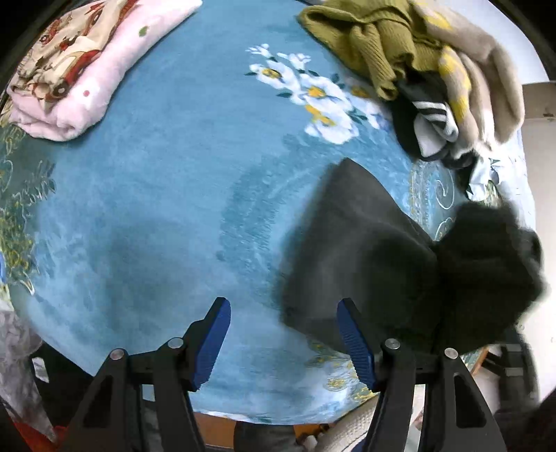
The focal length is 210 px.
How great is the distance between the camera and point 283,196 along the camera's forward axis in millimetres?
236

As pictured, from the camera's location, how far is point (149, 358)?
0.07m

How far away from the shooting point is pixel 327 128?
0.24 metres

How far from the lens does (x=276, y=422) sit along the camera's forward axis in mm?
263

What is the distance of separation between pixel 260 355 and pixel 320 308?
0.11 m

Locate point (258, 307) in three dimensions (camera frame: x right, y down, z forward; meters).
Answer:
(-0.026, 0.078, 0.240)

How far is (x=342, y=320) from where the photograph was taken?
0.10 meters

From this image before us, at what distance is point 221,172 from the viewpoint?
21.5 cm

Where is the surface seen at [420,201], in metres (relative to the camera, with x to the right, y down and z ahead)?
(0.237, -0.068, 0.301)

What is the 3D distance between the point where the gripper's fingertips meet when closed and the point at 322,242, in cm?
9.5

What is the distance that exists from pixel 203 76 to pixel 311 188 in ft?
0.67

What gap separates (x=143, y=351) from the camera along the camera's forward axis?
208 millimetres

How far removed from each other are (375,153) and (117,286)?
15.02 inches

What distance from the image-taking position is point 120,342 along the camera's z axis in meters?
0.20

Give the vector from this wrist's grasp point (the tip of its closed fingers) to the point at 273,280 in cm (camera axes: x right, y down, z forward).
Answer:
(-0.8, 1.0, 11.1)

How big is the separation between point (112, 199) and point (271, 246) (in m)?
0.20

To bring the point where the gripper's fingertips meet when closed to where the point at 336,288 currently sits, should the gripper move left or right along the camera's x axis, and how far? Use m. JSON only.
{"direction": "right", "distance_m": 0.056}

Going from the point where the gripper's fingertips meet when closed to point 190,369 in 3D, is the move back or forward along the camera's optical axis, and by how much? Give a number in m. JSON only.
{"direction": "back", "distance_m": 0.069}

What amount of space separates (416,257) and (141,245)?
305 millimetres

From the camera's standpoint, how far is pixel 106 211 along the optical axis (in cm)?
18.2

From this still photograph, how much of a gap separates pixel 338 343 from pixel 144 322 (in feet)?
0.75

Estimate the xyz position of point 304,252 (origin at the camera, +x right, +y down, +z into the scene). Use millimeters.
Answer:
(25, 12, 224)
